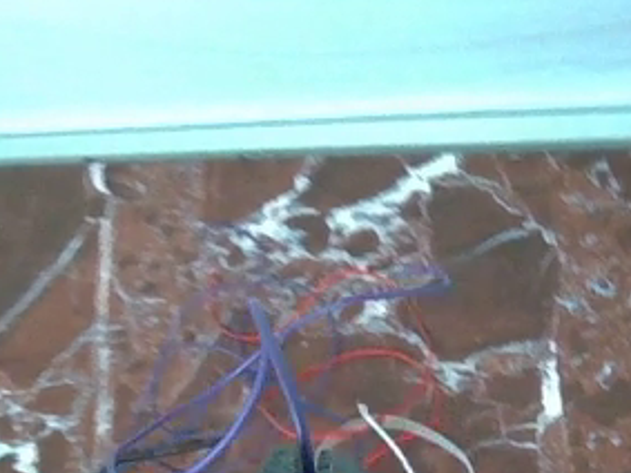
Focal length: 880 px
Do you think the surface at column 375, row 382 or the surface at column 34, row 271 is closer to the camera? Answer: Comparing the surface at column 375, row 382 and the surface at column 34, row 271, the smaller distance from the camera belongs to the surface at column 375, row 382.
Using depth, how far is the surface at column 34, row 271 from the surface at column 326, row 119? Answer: Between the surface at column 34, row 271 and the surface at column 326, row 119, the distance is 22.8 centimeters.
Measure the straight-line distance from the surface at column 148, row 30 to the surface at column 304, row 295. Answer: distance from the surface at column 148, row 30 to the surface at column 304, row 295 is roughly 18.7 centimeters
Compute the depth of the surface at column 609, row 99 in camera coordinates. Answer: The surface at column 609, row 99 has a depth from the camera of 54.2 centimeters.
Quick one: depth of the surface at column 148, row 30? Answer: The surface at column 148, row 30 is at a depth of 55.3 centimeters.
